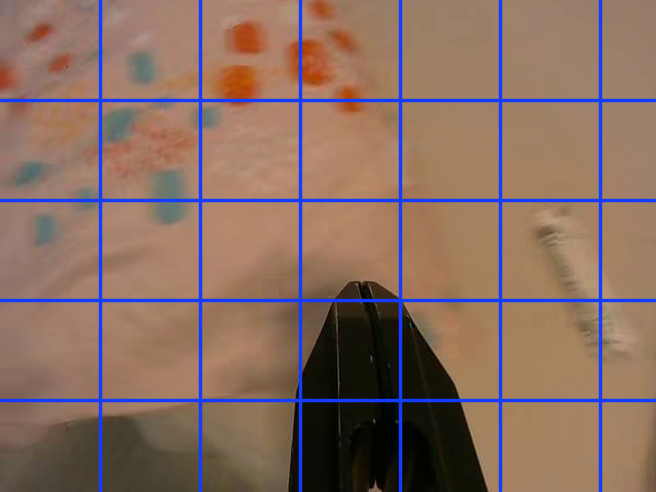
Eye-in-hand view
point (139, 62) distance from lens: 0.299 m
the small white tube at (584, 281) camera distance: 0.386 m
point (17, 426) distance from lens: 0.264 m
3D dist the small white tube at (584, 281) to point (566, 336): 0.060 m
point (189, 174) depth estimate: 0.267 m
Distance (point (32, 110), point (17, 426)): 0.224 m
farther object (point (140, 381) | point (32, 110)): point (32, 110)
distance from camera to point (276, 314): 0.261 m
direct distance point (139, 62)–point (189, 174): 0.104 m
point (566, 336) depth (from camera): 0.364 m
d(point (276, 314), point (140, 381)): 0.096 m
